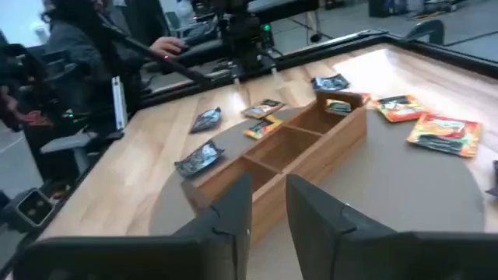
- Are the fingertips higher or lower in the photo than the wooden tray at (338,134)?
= lower
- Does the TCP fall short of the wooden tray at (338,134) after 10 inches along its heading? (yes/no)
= no
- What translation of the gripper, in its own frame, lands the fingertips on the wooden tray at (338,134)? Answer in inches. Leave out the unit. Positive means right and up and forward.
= [3.9, -1.8, 7.7]
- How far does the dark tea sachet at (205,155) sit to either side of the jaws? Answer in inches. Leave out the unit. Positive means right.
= -3.0
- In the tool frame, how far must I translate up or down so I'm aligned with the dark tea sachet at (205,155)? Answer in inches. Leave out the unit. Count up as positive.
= -4.2
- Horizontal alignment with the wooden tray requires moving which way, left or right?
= right
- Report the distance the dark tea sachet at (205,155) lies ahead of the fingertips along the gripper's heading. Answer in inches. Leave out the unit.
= 10.7
